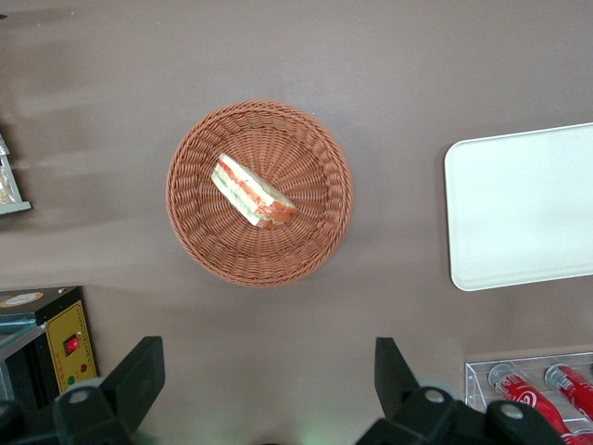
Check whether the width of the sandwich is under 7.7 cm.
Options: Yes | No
Yes
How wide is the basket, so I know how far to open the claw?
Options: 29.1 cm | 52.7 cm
29.1 cm
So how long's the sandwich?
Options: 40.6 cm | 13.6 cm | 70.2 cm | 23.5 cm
13.6 cm
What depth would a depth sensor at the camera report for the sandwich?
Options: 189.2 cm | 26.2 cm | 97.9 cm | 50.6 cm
50.6 cm
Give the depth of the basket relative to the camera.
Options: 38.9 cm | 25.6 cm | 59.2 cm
59.2 cm
